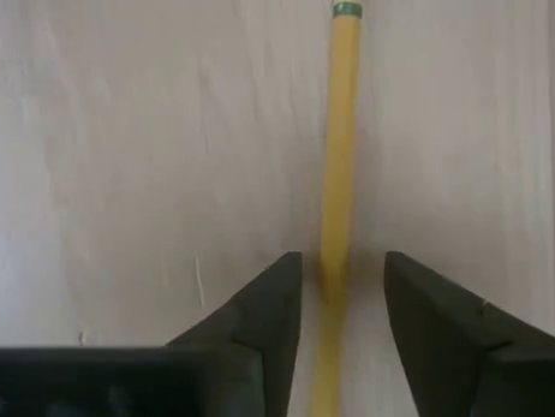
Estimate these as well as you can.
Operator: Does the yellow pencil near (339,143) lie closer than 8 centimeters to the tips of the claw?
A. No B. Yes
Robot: B
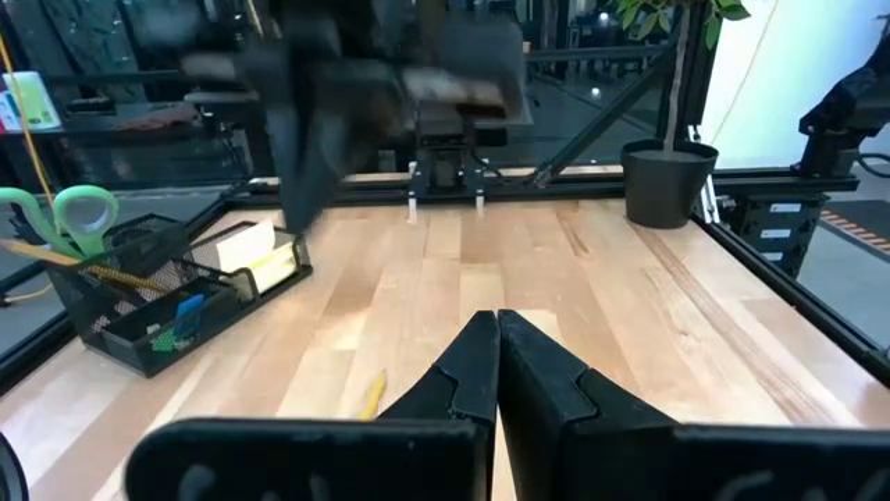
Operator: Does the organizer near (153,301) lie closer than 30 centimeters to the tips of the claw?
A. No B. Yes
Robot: A
